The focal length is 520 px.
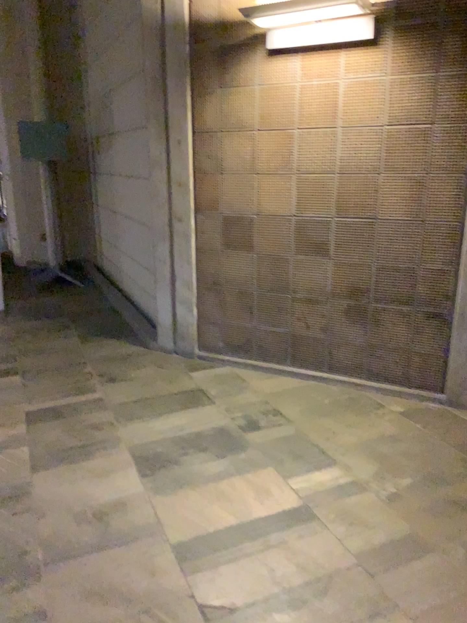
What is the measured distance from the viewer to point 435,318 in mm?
2982

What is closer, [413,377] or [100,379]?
[413,377]

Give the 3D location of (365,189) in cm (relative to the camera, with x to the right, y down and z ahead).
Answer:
(76, -66, 298)

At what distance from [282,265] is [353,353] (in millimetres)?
711

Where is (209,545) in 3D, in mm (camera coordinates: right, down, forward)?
(-88, 905, 1948)

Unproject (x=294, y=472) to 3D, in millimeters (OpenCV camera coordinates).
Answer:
(289, 782, 2418)

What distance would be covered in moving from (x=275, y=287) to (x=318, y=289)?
296mm

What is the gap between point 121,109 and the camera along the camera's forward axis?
466cm

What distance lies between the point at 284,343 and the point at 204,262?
0.78 m

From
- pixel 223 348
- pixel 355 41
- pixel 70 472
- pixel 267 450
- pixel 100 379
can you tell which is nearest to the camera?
pixel 70 472

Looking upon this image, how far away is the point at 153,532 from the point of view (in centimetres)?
201

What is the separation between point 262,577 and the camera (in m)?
1.80

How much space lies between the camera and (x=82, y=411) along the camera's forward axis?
2.98 m

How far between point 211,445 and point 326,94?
204 centimetres

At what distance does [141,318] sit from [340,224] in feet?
6.62

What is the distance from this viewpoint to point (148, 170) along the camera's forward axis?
4.36m

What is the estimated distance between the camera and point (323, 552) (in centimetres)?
192

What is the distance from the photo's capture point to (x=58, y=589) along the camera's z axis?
69.0 inches

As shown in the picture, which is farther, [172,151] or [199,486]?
[172,151]

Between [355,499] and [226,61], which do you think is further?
[226,61]

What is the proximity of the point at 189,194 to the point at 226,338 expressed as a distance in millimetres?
1020

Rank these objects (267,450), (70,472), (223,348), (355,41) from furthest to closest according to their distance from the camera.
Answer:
(223,348) → (355,41) → (267,450) → (70,472)

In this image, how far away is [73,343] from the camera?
160 inches
